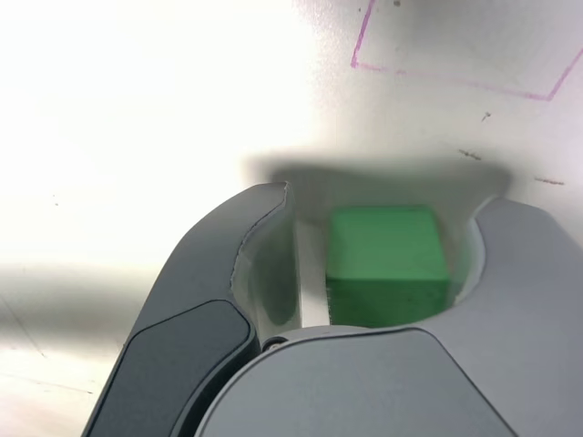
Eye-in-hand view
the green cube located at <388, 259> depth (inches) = 4.6
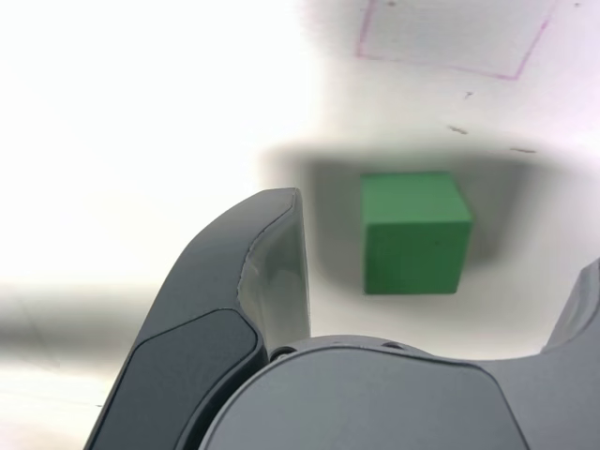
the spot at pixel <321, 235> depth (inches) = 7.7
